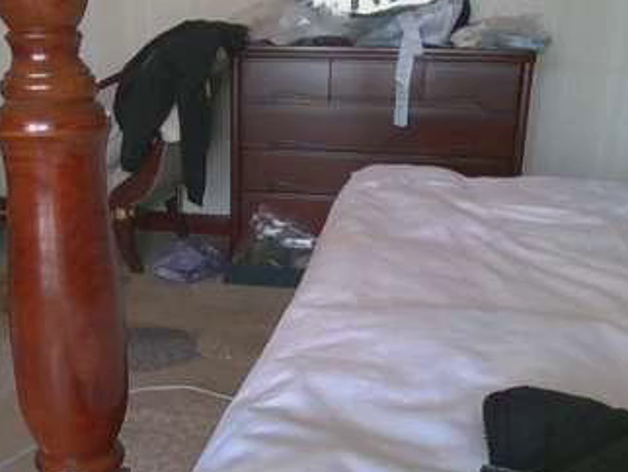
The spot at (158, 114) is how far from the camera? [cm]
approx. 283.5 cm

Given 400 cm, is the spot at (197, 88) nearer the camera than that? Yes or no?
yes

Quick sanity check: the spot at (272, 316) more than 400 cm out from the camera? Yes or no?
no

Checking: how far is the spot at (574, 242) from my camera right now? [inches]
approx. 44.6 in

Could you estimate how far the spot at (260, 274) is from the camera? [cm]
approx. 299.5 cm

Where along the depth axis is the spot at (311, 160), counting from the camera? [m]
approx. 3.152 m

